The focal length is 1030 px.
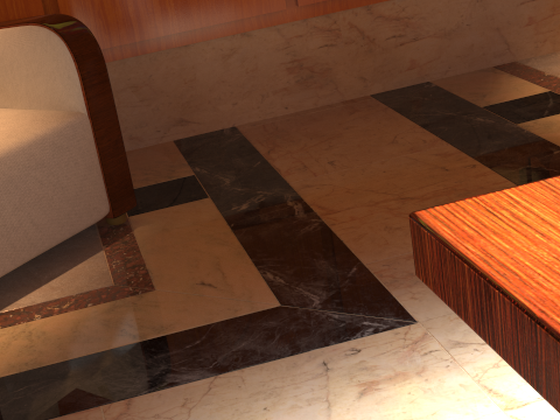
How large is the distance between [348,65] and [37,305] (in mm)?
1655

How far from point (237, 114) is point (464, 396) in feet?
6.54

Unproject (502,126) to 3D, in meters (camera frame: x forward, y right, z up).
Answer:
(3.18, 0.67, 0.25)

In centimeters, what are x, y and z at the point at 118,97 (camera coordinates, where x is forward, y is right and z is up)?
(352, -55, 39)

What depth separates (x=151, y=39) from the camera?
137 inches

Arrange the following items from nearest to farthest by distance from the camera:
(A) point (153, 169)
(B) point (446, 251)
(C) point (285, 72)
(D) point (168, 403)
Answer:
(B) point (446, 251) → (D) point (168, 403) → (A) point (153, 169) → (C) point (285, 72)

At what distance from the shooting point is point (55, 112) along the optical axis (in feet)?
8.96

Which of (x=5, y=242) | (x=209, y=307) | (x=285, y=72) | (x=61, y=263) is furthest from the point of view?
(x=285, y=72)

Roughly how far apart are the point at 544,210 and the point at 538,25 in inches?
111

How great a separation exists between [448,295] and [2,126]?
1733mm

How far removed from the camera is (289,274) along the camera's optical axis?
2.42m

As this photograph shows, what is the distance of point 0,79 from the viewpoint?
9.37 feet

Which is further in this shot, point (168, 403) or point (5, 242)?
point (5, 242)

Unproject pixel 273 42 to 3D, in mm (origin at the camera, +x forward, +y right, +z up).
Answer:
(3602, -24, 580)

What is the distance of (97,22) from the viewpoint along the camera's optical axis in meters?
3.39

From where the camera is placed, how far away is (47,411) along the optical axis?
6.53 ft

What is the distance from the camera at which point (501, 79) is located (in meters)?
3.66

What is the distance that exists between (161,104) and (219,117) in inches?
8.4

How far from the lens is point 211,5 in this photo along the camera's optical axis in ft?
11.4

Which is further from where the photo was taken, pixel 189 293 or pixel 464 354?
pixel 189 293

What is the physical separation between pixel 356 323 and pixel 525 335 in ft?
3.83

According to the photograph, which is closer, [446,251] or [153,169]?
[446,251]

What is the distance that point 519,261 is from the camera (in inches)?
41.9
